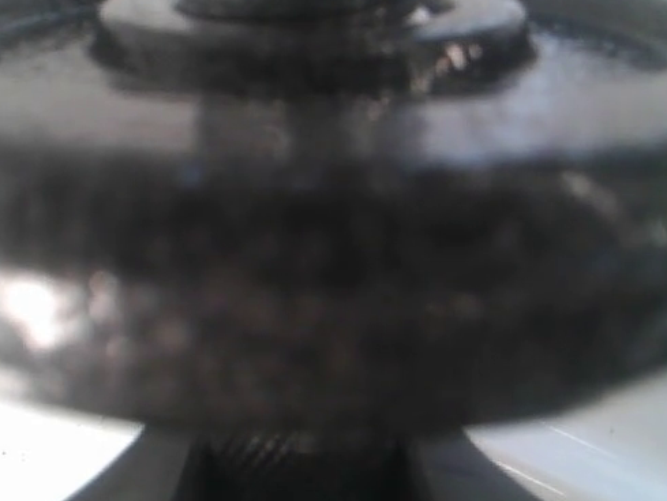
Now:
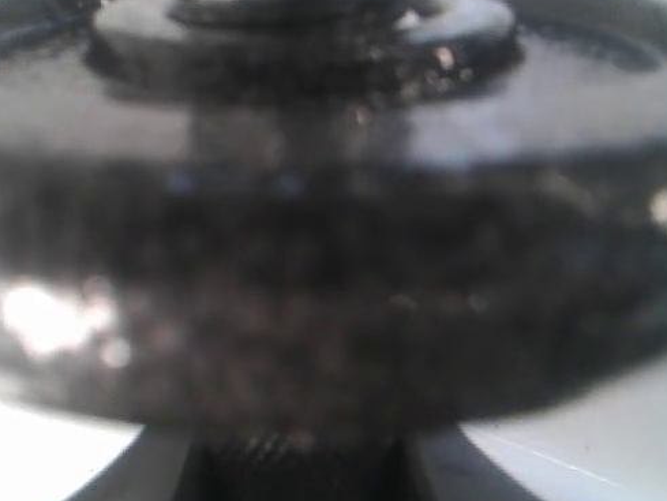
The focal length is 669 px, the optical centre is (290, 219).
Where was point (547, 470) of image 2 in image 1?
[571, 450]
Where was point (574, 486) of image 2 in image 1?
[597, 468]
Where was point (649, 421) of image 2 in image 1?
out of view
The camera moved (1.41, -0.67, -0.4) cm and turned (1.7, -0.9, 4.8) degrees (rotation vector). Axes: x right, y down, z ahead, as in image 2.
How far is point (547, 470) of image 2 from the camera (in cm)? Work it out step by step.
Same point in image 1: (571, 450)
Lens distortion: small
Without the rotation = (571, 450) rotated by (-1.7, 0.9, -4.8) degrees = (606, 449)
Shift in x = 606 − 547 = 59 px
Pixels from centre = 606 − 290 = 316 px
Depth = (focal length × move right − pixels from centre × move ahead) / shift = (669 × 1.41 − 316 × (-0.4)) / 59 = (943.29 − (-126.4)) / 59 = 1069.69 / 59 = 18.1 cm
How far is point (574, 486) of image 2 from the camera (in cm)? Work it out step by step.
Same point in image 1: (597, 468)
Lens distortion: small
Without the rotation = (597, 468) rotated by (-1.7, 0.9, -4.8) degrees = (634, 465)
Shift in x = 634 − 574 = 60 px
Pixels from centre = 634 − 290 = 344 px
Depth = (focal length × move right − pixels from centre × move ahead) / shift = (669 × 1.41 − 344 × (-0.4)) / 60 = (943.29 − (-137.6)) / 60 = 1080.89 / 60 = 18.0 cm
